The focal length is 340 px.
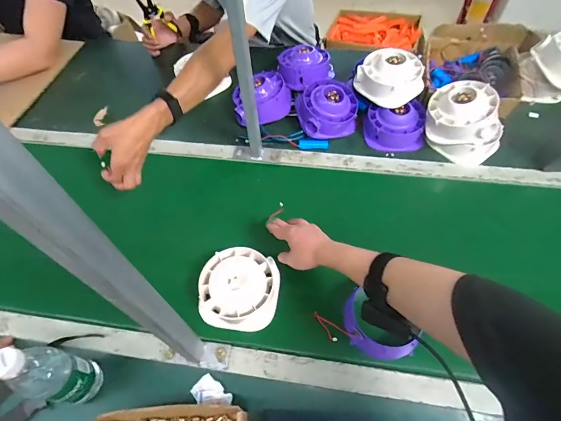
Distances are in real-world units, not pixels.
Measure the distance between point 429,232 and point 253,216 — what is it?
17.40 inches

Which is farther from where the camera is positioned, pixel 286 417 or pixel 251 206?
pixel 251 206

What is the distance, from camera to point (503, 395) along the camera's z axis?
302 millimetres

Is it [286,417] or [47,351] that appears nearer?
[47,351]

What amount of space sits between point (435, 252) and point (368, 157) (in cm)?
32.9

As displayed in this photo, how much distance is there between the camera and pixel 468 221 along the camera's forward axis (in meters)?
0.807

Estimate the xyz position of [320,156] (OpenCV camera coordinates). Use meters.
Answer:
(0.091, -0.121, 0.765)

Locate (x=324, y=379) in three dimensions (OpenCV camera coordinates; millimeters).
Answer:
(67, 260, 525)

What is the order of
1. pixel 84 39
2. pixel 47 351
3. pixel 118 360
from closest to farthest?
pixel 47 351, pixel 118 360, pixel 84 39

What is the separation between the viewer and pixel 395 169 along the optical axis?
0.740 m

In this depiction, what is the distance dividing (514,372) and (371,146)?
0.568m

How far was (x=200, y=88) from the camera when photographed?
66.8 centimetres

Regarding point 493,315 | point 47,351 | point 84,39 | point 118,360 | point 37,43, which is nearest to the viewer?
point 493,315

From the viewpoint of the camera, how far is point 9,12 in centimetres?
103.0

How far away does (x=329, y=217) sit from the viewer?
2.625ft

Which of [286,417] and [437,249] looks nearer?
[286,417]

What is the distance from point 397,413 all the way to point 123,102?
0.944 metres

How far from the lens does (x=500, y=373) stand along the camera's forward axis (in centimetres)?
30.0

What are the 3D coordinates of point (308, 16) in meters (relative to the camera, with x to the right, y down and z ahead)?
(0.090, -0.614, 1.077)

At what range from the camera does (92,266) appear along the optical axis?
9.85 inches

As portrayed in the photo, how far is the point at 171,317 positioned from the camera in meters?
0.412

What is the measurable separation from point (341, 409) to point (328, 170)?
17.96 inches

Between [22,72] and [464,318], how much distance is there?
1153mm
